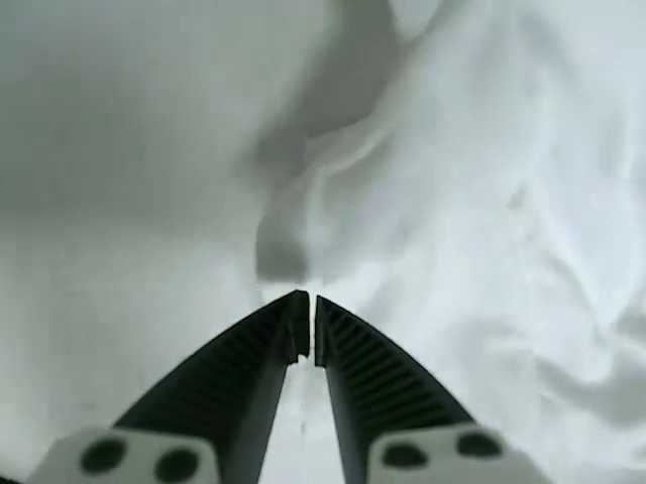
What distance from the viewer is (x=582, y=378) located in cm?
16.8

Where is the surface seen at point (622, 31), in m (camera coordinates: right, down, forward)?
(0.085, -0.057, 0.127)

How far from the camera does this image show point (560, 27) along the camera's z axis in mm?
126

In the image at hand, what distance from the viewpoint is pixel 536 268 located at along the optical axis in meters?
0.15

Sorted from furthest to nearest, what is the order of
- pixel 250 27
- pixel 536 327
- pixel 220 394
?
1. pixel 536 327
2. pixel 250 27
3. pixel 220 394

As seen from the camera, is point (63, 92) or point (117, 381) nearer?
point (63, 92)

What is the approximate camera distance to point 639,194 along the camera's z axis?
0.14 meters

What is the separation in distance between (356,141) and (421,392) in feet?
0.24

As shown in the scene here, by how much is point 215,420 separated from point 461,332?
0.10 metres

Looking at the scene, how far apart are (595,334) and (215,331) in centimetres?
13.2

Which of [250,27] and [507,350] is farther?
[507,350]

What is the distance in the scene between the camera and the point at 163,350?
0.524 ft

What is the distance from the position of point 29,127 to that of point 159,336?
0.08m

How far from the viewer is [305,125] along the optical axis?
5.30 inches

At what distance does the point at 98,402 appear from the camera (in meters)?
0.17

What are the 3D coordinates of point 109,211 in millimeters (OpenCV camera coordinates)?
(-64, -8, 142)

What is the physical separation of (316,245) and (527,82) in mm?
77

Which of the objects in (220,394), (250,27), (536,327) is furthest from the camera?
(536,327)

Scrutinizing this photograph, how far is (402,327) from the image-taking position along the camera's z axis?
154mm

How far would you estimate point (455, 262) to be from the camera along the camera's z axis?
15.2 cm

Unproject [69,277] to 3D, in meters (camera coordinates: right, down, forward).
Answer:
(-0.080, 0.014, 0.149)

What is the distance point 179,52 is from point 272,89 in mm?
27
